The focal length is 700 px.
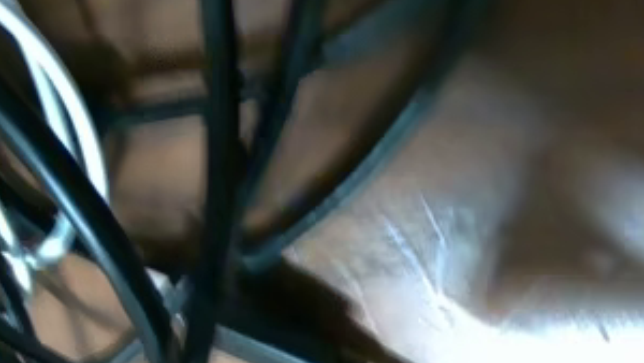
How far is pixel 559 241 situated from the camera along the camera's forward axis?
10.0 centimetres

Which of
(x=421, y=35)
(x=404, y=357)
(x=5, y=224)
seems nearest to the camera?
(x=421, y=35)

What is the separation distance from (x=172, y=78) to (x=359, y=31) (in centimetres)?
3.6

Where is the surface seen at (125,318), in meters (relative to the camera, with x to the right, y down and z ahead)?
(-0.044, 0.031, 0.152)

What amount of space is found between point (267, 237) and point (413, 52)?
0.042m

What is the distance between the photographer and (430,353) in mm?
117

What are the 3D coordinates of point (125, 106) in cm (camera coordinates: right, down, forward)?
(-3.7, -1.4, 12.8)

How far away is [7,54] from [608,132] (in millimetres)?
107

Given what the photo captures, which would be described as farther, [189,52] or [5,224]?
[5,224]

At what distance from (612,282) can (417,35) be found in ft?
0.137

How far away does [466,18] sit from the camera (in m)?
0.095

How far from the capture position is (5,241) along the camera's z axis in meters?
0.146

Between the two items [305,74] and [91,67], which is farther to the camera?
[91,67]

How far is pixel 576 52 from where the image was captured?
0.298 ft

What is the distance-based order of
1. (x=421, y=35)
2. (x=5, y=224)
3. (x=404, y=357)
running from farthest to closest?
(x=5, y=224)
(x=404, y=357)
(x=421, y=35)

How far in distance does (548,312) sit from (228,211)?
0.052 meters

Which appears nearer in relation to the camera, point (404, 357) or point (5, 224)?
point (404, 357)

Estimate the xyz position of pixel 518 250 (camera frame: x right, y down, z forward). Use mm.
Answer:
(27, 10, 103)

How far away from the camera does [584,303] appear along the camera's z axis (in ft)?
0.333

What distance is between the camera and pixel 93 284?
0.499ft

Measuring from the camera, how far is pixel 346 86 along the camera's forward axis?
0.106 metres

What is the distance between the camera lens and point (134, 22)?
0.396 ft

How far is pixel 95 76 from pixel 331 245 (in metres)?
0.055
